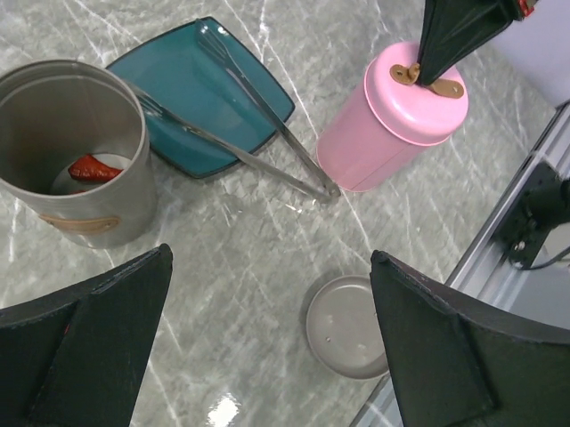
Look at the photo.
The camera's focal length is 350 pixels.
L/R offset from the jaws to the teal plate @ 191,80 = 112mm left
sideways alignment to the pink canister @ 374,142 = 96mm right
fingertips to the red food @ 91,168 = 283mm
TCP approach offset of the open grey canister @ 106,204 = 82mm
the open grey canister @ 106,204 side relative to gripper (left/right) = left
